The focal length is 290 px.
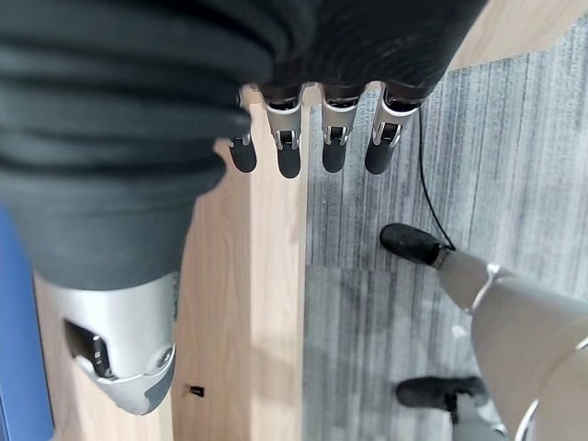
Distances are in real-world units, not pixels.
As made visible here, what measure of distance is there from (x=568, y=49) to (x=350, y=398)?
0.825m

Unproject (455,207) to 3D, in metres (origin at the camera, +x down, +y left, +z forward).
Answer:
(-0.054, -0.355, 0.585)

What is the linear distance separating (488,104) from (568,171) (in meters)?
0.190

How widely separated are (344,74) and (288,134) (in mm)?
81

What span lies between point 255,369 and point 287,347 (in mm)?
97

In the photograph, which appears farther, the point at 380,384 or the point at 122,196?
the point at 380,384

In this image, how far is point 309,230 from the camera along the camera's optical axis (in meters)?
0.667

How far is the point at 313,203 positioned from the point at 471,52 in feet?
1.203

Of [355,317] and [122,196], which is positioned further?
[355,317]

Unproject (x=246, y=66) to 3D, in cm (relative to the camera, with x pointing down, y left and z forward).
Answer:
(-3.2, 0.6, 5.6)

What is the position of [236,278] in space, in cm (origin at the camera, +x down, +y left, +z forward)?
(10.0, 9.4, 64.9)

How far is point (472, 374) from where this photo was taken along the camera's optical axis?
616 mm

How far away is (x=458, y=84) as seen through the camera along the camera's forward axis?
0.555m

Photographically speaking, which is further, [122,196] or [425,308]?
[425,308]

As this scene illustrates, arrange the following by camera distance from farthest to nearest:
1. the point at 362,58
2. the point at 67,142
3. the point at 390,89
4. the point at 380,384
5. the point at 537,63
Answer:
the point at 380,384, the point at 537,63, the point at 390,89, the point at 362,58, the point at 67,142

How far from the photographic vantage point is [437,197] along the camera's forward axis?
59.1 cm

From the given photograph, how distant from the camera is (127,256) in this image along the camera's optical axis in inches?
2.15

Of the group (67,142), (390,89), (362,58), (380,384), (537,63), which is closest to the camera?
(67,142)

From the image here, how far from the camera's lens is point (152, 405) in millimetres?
84

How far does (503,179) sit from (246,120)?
663 mm

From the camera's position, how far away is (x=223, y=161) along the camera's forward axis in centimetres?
6.6

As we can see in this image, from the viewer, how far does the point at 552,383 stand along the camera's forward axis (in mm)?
201

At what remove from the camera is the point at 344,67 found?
7.5cm
